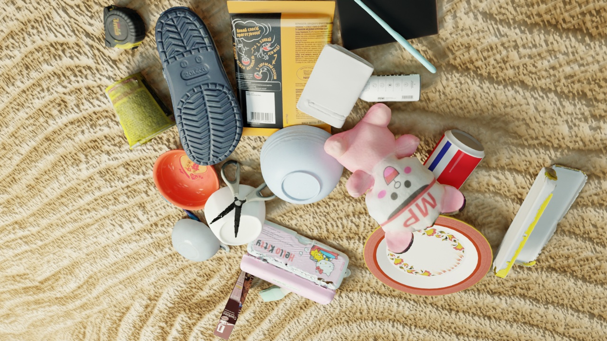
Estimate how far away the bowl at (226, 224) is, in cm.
81.1
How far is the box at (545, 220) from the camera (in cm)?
72.8
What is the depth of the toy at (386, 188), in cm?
67.7
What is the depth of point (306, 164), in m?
0.704
